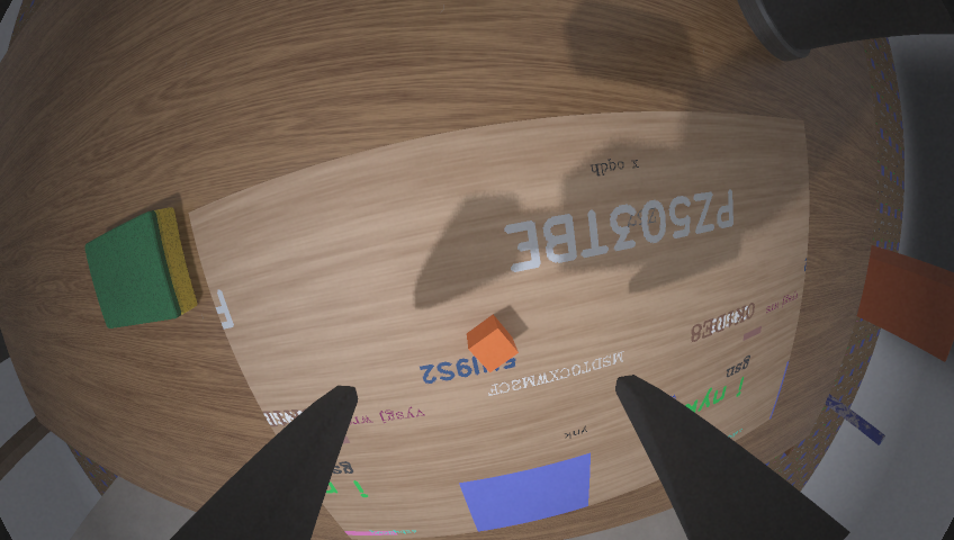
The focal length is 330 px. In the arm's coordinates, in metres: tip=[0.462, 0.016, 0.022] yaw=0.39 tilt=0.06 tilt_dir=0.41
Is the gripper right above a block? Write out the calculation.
Block: pixel (491, 343)
Where the gripper would land: (475, 326)
Error right in the image ≈ 0.007 m
Error up in the image ≈ -0.002 m
Image right, in the arm's axes = (cos(yaw), sin(yaw)) = (cos(0.39), sin(0.39)) = (0.925, 0.380)
Image up, in the arm's axes = (-sin(yaw), cos(yaw)) = (-0.380, 0.925)
Move = error right × image right + error up × image up = 0.007 × (0.925, 0.380) + (-0.002) × (-0.380, 0.925) = (0.007, 0.001) m
Target = tip + move = (0.462, 0.016) + (0.007, 0.001) = (0.469, 0.017) m
Length of the move = √(0.007² + 0.001²) = 0.007 m
Lined up (within 0.02 m)? 0.007 < 0.02, so yes
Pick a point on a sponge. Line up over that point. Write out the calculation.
Sponge: pixel (141, 271)
Where the gripper would land: (475, 326)
Error right in the image ≈ -0.208 m
Error up in the image ≈ 0.047 m
Image right, in the arm's axes = (cos(yaw), sin(yaw)) = (cos(0.39), sin(0.39)) = (0.925, 0.380)
Image up, in the arm's axes = (-sin(yaw), cos(yaw)) = (-0.380, 0.925)
Move = error right × image right + error up × image up = -0.208 × (0.925, 0.380) + 0.047 × (-0.380, 0.925) = (-0.210, -0.036) m
Target = tip + move = (0.462, 0.016) + (-0.210, -0.036) = (0.252, -0.020) m
Length of the move = √((-0.210)² + (-0.036)²) = 0.213 m
Lined up before moving (within 0.02 m)? 0.213 ≥ 0.02, so no
